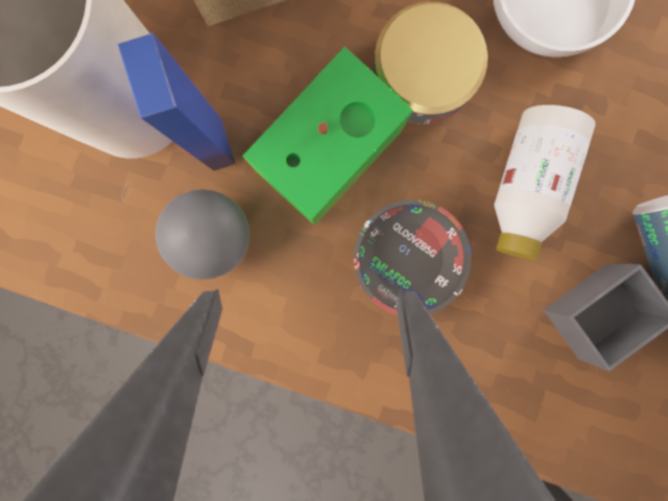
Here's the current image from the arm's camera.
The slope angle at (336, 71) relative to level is 0°.
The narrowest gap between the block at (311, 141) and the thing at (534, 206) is 3.3 in.
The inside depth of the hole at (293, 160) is 0.5 in.
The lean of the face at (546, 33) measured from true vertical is 90°.
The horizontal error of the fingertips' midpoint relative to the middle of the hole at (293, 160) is 3.3 in.
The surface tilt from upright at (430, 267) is 90°.
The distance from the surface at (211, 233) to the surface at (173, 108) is 3.9 in.
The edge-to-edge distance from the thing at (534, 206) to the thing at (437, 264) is 0.8 in.
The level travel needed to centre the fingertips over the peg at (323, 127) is 4.0 in.
